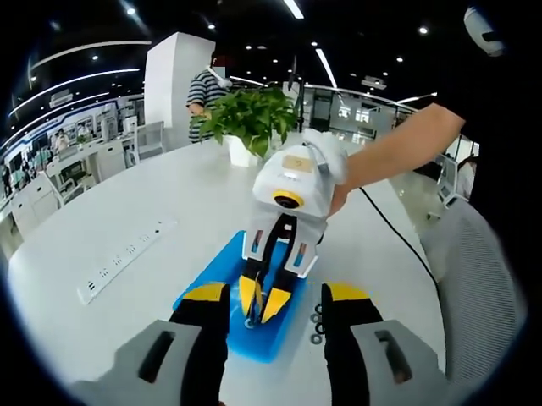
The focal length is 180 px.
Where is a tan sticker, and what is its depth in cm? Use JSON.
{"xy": [292, 162], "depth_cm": 14.3}
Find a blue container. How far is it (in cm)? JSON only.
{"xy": [258, 342], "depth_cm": 16.6}
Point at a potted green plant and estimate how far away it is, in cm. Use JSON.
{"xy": [246, 117], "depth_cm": 54.7}
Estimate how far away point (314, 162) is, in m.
0.143
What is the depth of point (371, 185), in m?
0.625
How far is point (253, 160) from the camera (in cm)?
68.8
